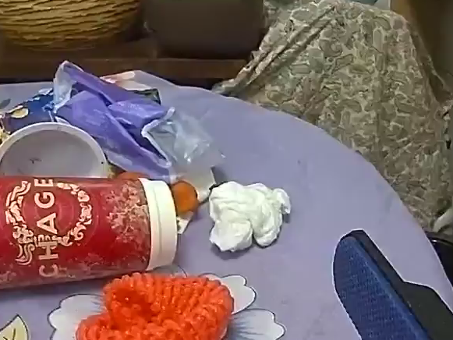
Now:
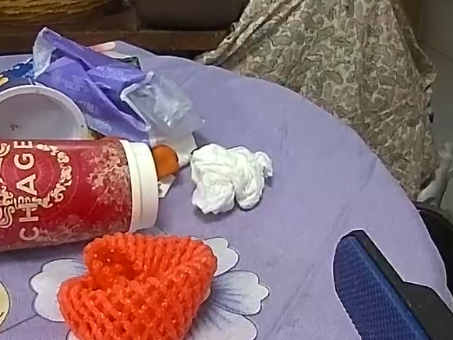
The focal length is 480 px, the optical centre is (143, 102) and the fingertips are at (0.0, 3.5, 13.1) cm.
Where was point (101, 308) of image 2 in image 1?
out of view
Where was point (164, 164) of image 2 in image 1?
[183, 200]
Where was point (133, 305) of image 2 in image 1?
out of view
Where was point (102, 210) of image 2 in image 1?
[121, 249]
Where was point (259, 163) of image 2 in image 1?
[277, 200]
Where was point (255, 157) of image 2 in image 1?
[273, 194]
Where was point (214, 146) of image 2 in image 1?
[233, 184]
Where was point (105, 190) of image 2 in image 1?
[124, 229]
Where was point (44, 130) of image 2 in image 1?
[64, 165]
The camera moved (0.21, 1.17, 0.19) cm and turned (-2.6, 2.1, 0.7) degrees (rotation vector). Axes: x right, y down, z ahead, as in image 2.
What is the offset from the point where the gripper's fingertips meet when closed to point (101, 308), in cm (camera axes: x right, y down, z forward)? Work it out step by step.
Same point in image 1: out of view, so can't triangulate
Depth ≈ 21.6 cm
Right of the camera ≈ -2.0 cm
Down from the camera ≈ 9.9 cm
Offset = (right, down, depth) − fingertips = (-2.0, 9.9, 21.6) − (0.0, 3.5, 13.1) = (-2.0, 6.4, 8.5) cm
Between the fingers? no
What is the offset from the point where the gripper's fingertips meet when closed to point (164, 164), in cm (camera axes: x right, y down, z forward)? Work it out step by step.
Same point in image 1: (183, 200)
Lens distortion: too large to triangulate
Depth ≈ 37.7 cm
Right of the camera = (x − centre x) × depth ÷ focal length = (164 − 143) × 37.7 ÷ 480 = 1.6 cm
Down from the camera = (y − centre y) × depth ÷ focal length = (164 − 102) × 37.7 ÷ 480 = 4.9 cm
Offset = (right, down, depth) − fingertips = (1.6, 4.9, 37.7) − (0.0, 3.5, 13.1) = (1.6, 1.4, 24.6) cm
Between the fingers? no
